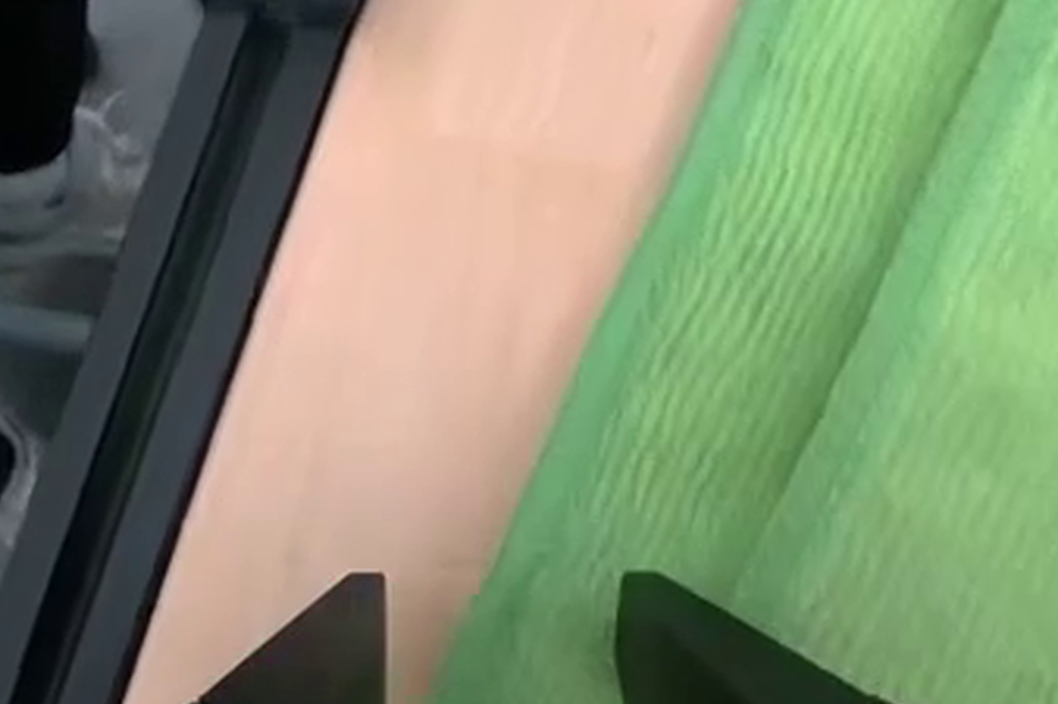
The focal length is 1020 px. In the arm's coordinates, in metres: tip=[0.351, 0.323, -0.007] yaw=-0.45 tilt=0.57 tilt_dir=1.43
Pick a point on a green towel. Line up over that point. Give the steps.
Green towel: pixel (996, 414)
Where the gripper would land: (518, 613)
Offset right in the image ≈ 0.051 m
Offset up in the image ≈ 0.021 m
Image right, in the arm's axes = (cos(yaw), sin(yaw)) = (cos(-0.45), sin(-0.45)) = (0.900, -0.435)
Image up, in the arm's axes = (-sin(yaw), cos(yaw)) = (0.435, 0.900)
Move = offset right · image right + offset up · image up = 0.051 · (0.900, -0.435) + 0.021 · (0.435, 0.900) = (0.055, -0.003) m
Target = tip + move = (0.351, 0.323) + (0.055, -0.003) = (0.406, 0.320) m
Length of the move = √(0.055² + (-0.003)²) = 0.055 m
Lined up before the move (within 0.02 m)? 0.055 ≥ 0.02, so no
